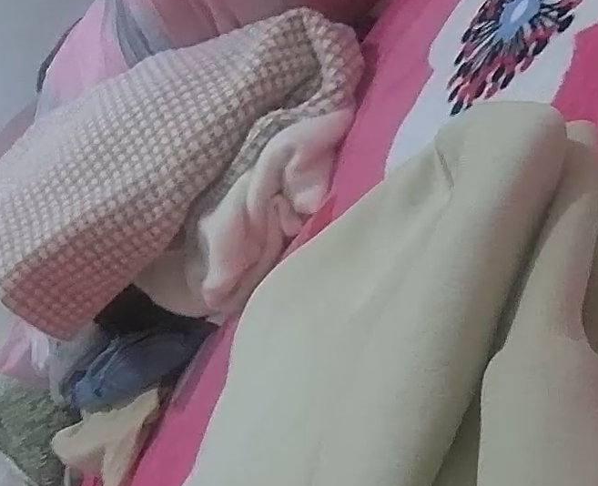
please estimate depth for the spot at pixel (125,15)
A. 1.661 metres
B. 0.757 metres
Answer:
B
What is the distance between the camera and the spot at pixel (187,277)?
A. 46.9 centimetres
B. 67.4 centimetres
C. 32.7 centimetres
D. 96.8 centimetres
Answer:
B
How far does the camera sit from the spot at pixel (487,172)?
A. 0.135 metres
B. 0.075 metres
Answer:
A
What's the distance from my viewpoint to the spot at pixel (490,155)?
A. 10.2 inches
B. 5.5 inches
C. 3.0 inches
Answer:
B
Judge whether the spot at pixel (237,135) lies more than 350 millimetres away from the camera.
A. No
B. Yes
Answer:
B
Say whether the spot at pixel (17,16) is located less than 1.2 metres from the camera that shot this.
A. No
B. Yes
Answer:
A
